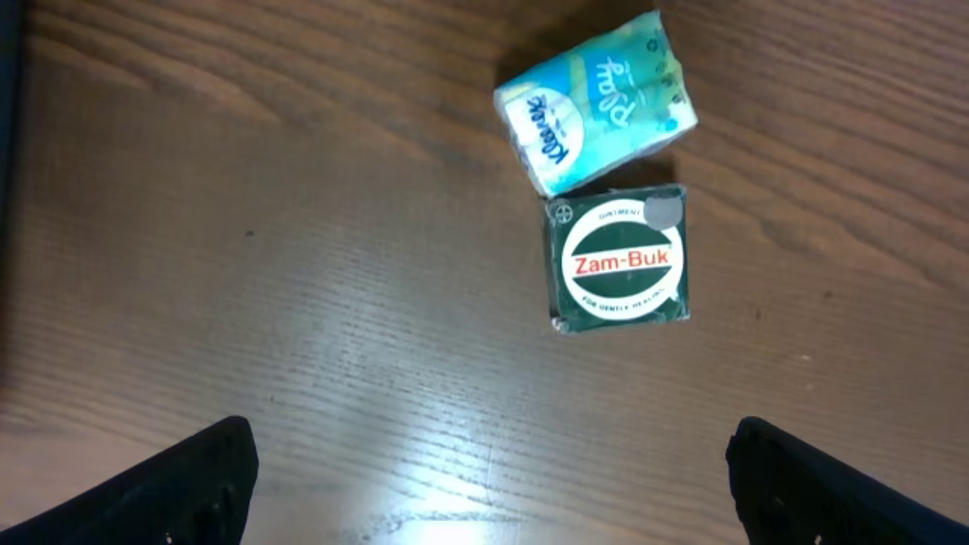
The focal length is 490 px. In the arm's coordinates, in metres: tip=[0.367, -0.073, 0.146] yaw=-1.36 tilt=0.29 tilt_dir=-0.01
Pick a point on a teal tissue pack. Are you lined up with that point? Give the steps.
Teal tissue pack: at (597, 108)
Where the gripper would land: (466, 287)
Gap right in the picture ≈ 0.052 m
Gap up in the picture ≈ 0.083 m
Picture right, in the arm's axes = (cos(yaw), sin(yaw)) = (cos(-1.36), sin(-1.36)) = (0.209, -0.978)
Picture up, in the arm's axes = (-sin(yaw), cos(yaw)) = (0.978, 0.209)
Move = gap right * picture right + gap up * picture up = 0.052 * (0.209, -0.978) + 0.083 * (0.978, 0.209) = (0.092, -0.034) m
Goal = tip + move = (0.367, -0.073) + (0.092, -0.034) = (0.459, -0.107) m
Distance to move = sqrt(0.092^2 + (-0.034)^2) = 0.098 m
Lined up (within 0.02 m)? 0.098 >= 0.02, so no
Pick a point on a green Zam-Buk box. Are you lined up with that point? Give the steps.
Green Zam-Buk box: at (613, 232)
Where the gripper would land: (466, 287)
Gap right in the picture ≈ 0.066 m
Gap up in the picture ≈ 0.031 m
Picture right, in the arm's axes = (cos(yaw), sin(yaw)) = (cos(-1.36), sin(-1.36)) = (0.209, -0.978)
Picture up, in the arm's axes = (-sin(yaw), cos(yaw)) = (0.978, 0.209)
Move = gap right * picture right + gap up * picture up = 0.066 * (0.209, -0.978) + 0.031 * (0.978, 0.209) = (0.044, -0.058) m
Goal = tip + move = (0.367, -0.073) + (0.044, -0.058) = (0.411, -0.131) m
Distance to move = sqrt(0.044^2 + (-0.058)^2) = 0.073 m
Lined up (within 0.02 m)? 0.073 >= 0.02, so no
